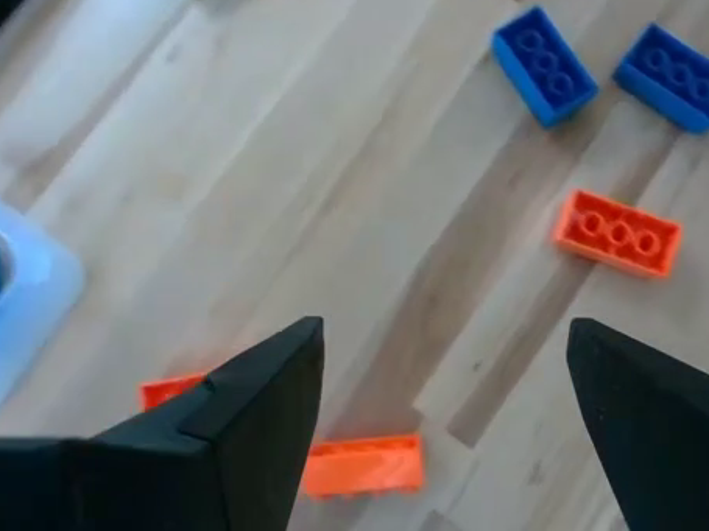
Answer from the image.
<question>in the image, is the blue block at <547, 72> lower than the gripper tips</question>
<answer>No.</answer>
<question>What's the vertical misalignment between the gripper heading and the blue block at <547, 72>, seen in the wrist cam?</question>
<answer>Up: 55 millimetres.</answer>
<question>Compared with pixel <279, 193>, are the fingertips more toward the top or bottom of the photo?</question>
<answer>Bottom.</answer>
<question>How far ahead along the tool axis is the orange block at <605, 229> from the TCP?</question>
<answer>177 millimetres.</answer>
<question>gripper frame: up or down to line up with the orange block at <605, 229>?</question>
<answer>Down.</answer>
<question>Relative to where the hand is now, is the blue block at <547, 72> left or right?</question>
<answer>Right.</answer>
